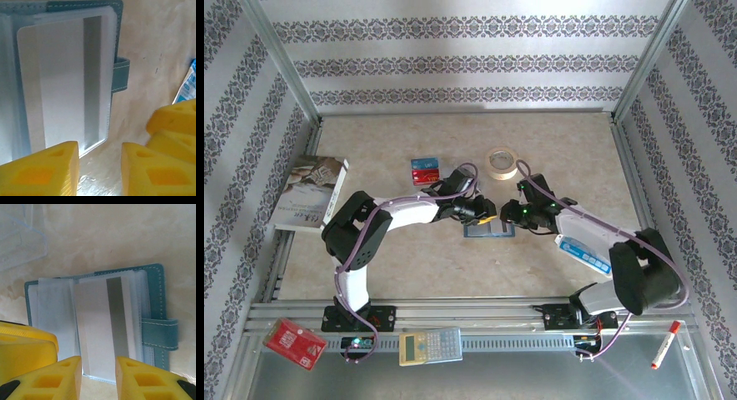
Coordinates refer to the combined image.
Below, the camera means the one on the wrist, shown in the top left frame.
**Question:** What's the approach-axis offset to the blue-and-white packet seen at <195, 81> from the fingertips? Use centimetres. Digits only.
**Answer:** 21.3

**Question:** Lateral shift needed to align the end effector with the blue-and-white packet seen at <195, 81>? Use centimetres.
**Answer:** 13.4 right

